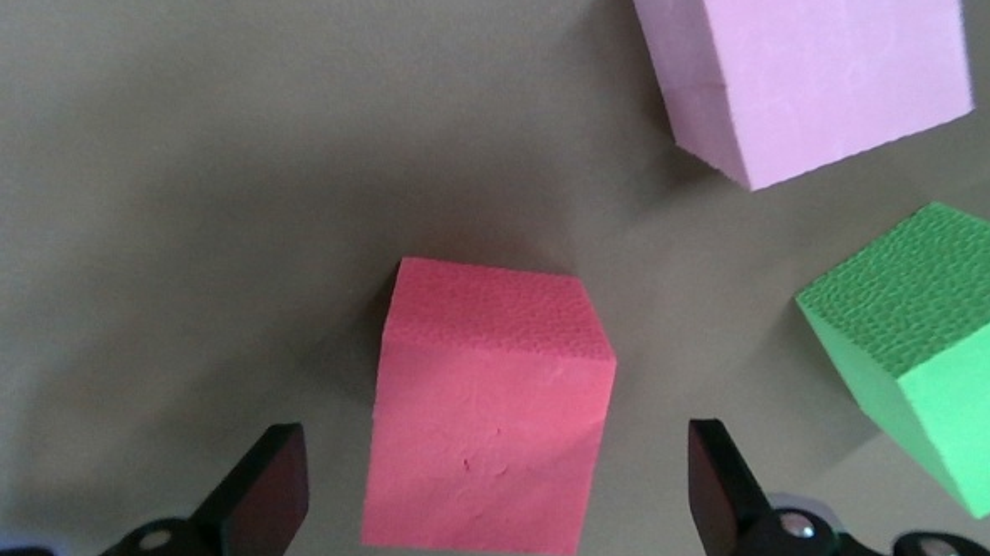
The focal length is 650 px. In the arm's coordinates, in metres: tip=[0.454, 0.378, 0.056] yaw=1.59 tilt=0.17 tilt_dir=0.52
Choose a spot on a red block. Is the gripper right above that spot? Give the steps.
Red block: at (484, 404)
Spot straight below the gripper: (497, 432)
Offset right in the picture ≈ -0.003 m
Offset up in the picture ≈ 0.009 m
Picture right, in the arm's axes = (cos(yaw), sin(yaw)) = (cos(1.59), sin(1.59)) = (-0.019, 1.000)
Picture up, in the arm's axes = (-sin(yaw), cos(yaw)) = (-1.000, -0.019)
Move = offset right * picture right + offset up * picture up = -0.003 * (-0.019, 1.000) + 0.009 * (-1.000, -0.019) = (-0.009, -0.003) m
Target = tip + move = (0.454, 0.378) + (-0.009, -0.003) = (0.445, 0.375) m
Distance to move = sqrt((-0.009)^2 + (-0.003)^2) = 0.009 m
Lined up (within 0.02 m)? 0.009 < 0.02, so yes
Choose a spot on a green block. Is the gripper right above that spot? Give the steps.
Green block: at (955, 354)
Spot straight below the gripper: (497, 432)
Offset right in the picture ≈ 0.126 m
Offset up in the picture ≈ 0.011 m
Picture right, in the arm's axes = (cos(yaw), sin(yaw)) = (cos(1.59), sin(1.59)) = (-0.019, 1.000)
Picture up, in the arm's axes = (-sin(yaw), cos(yaw)) = (-1.000, -0.019)
Move = offset right * picture right + offset up * picture up = 0.126 * (-0.019, 1.000) + 0.011 * (-1.000, -0.019) = (-0.013, 0.126) m
Target = tip + move = (0.454, 0.378) + (-0.013, 0.126) = (0.441, 0.504) m
Distance to move = sqrt((-0.013)^2 + 0.126^2) = 0.127 m
Lined up (within 0.02 m)? 0.127 >= 0.02, so no
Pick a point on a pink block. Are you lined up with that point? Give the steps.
Pink block: at (803, 10)
Spot straight below the gripper: (497, 432)
Offset right in the picture ≈ 0.073 m
Offset up in the picture ≈ 0.102 m
Picture right, in the arm's axes = (cos(yaw), sin(yaw)) = (cos(1.59), sin(1.59)) = (-0.019, 1.000)
Picture up, in the arm's axes = (-sin(yaw), cos(yaw)) = (-1.000, -0.019)
Move = offset right * picture right + offset up * picture up = 0.073 * (-0.019, 1.000) + 0.102 * (-1.000, -0.019) = (-0.103, 0.071) m
Target = tip + move = (0.454, 0.378) + (-0.103, 0.071) = (0.351, 0.449) m
Distance to move = sqrt((-0.103)^2 + 0.071^2) = 0.125 m
Lined up (within 0.02 m)? 0.125 >= 0.02, so no
